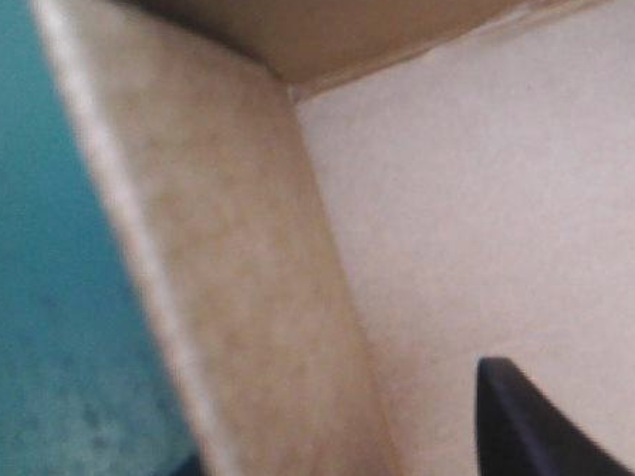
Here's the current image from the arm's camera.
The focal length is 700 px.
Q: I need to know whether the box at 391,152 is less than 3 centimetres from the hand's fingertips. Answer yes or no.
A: no
